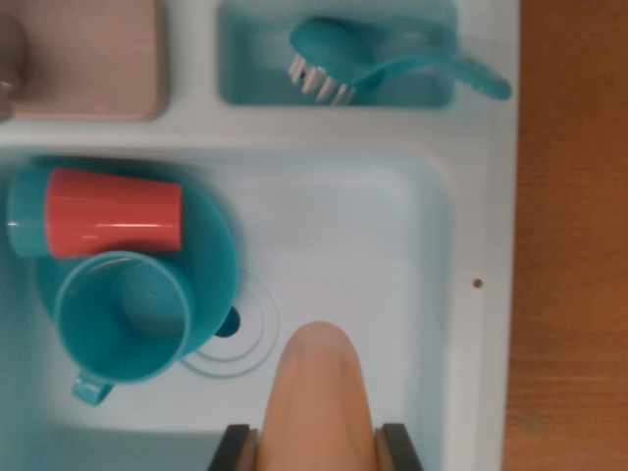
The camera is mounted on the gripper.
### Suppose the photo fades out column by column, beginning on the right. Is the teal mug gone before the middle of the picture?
no

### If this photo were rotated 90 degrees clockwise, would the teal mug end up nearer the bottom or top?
top

